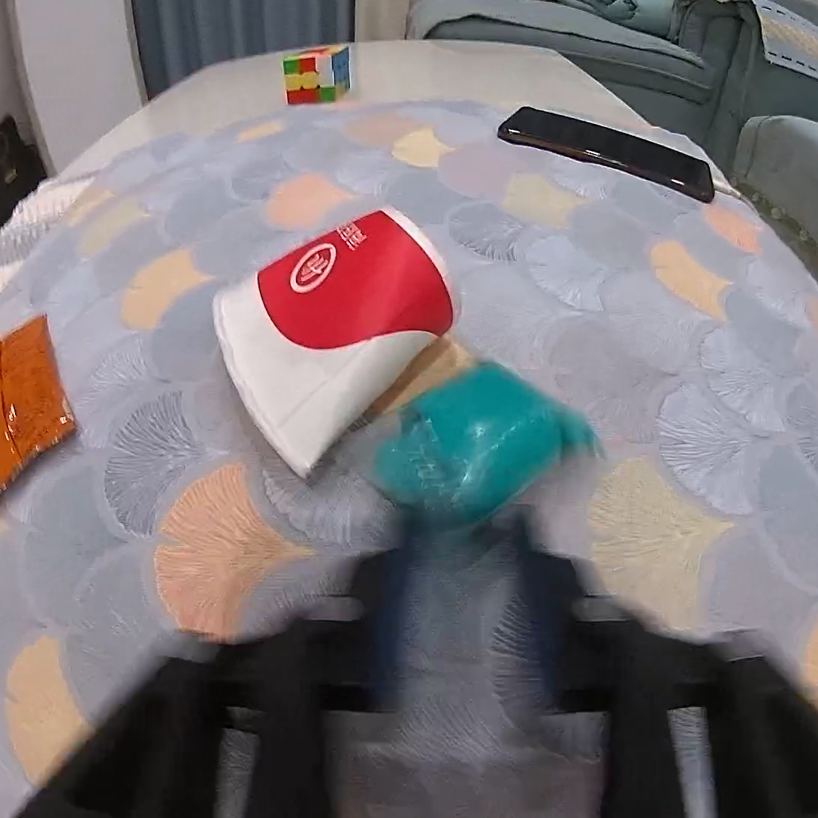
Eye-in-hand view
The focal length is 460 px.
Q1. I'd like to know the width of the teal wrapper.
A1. 5.1 centimeters

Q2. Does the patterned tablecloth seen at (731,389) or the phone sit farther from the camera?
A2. the phone

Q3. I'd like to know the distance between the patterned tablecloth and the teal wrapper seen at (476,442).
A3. 12.0 centimeters

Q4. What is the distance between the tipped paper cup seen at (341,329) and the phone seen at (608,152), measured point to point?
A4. 26.3 centimeters

